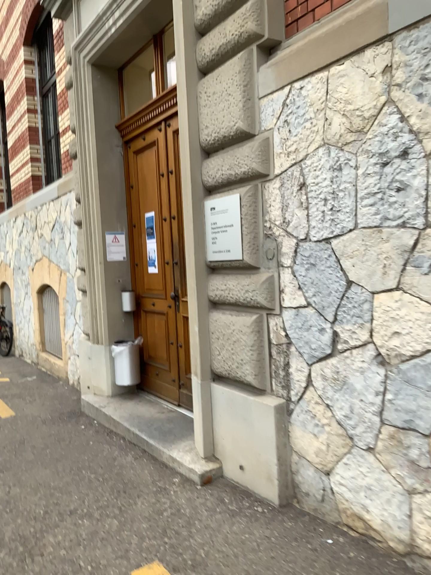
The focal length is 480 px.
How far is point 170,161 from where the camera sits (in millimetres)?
4262

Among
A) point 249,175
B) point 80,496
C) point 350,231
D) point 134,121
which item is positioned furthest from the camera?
point 134,121

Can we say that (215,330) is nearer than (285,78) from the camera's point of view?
No

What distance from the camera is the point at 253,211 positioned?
2.86 m

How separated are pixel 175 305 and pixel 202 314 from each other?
106cm

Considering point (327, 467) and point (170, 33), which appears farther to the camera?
point (170, 33)

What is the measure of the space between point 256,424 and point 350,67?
6.63ft

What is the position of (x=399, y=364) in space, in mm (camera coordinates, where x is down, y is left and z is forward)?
(369, -826, 2133)

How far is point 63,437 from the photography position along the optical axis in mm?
4289

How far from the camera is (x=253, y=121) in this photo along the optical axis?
282 centimetres

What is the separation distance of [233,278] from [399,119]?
4.50 ft

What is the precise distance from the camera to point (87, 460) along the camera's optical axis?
12.4 ft

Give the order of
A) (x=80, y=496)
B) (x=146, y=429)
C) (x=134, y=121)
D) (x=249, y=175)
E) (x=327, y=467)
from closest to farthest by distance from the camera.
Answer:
1. (x=327, y=467)
2. (x=249, y=175)
3. (x=80, y=496)
4. (x=146, y=429)
5. (x=134, y=121)

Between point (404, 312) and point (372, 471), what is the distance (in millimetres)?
805

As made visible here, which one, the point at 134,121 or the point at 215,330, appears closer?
the point at 215,330

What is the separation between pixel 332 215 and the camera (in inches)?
94.4

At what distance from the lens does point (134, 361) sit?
4930mm

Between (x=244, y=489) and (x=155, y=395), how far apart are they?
6.57 ft

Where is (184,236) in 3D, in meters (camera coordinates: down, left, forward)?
(-0.31, 0.21, 3.30)

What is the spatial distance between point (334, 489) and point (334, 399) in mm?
485

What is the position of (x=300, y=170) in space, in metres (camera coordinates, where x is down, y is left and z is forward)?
(-0.59, -0.46, 2.56)

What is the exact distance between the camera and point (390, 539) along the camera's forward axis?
2219 millimetres

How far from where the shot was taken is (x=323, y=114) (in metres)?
2.40
